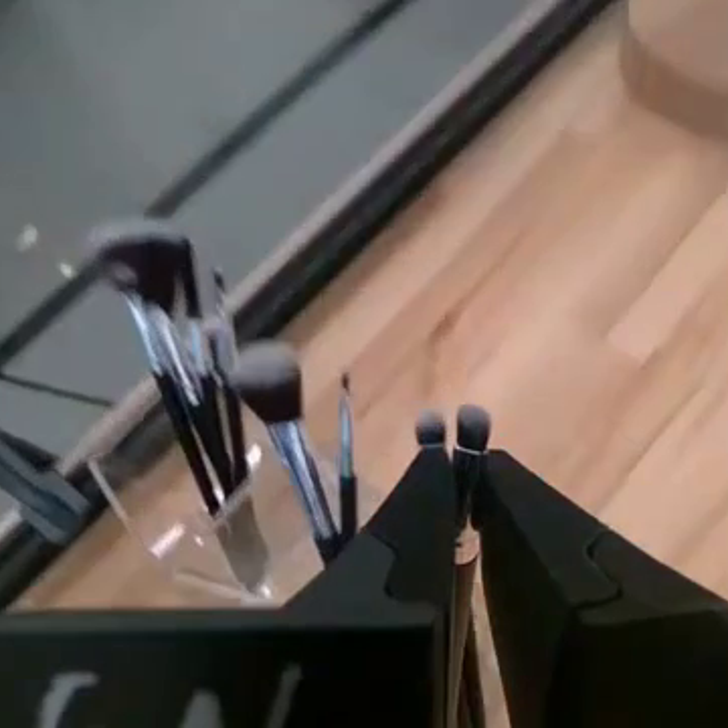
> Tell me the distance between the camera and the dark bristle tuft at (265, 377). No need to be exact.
Estimated at 0.22 metres.
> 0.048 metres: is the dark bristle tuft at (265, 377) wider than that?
No
